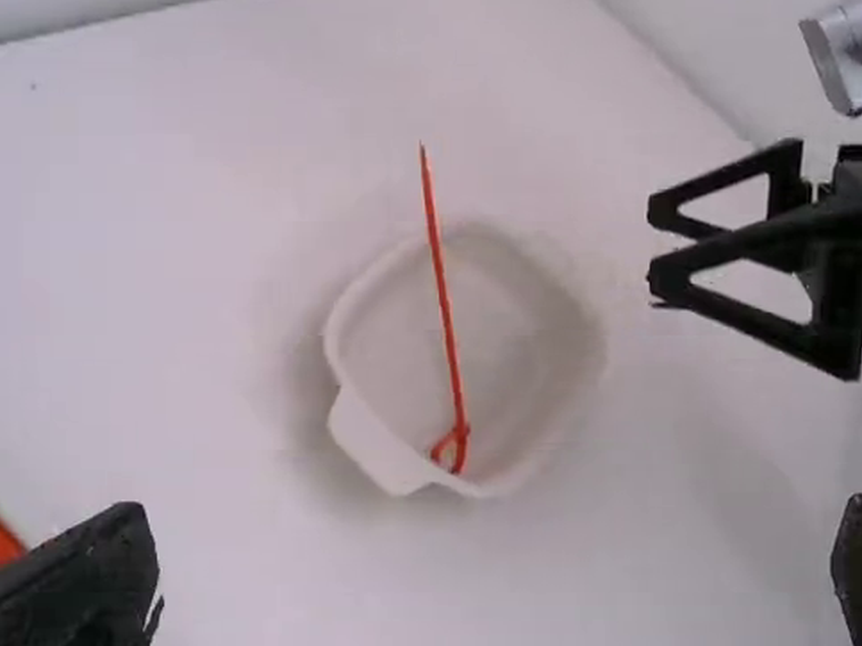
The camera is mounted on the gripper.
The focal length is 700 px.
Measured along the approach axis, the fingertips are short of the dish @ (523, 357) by 33 centimeters.
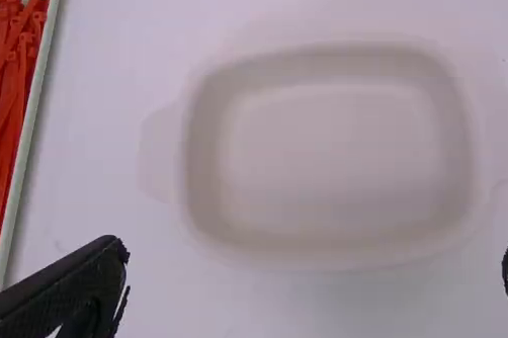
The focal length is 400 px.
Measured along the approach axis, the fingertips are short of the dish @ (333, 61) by 20 centimeters.
